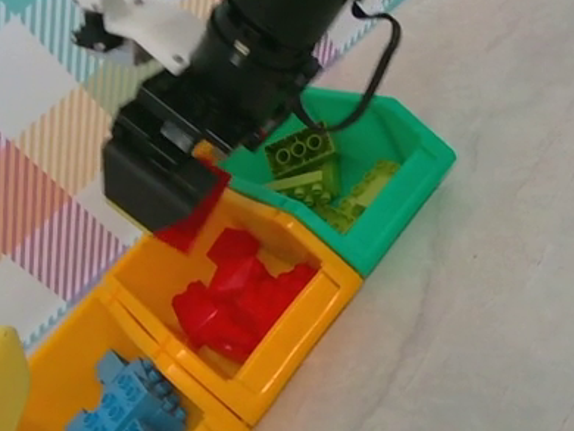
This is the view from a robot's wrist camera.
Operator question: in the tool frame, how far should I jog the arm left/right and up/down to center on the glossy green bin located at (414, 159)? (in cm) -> Right by 7.9 cm; down by 13.3 cm.
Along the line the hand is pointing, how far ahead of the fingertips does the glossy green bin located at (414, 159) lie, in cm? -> Around 31.8 cm.
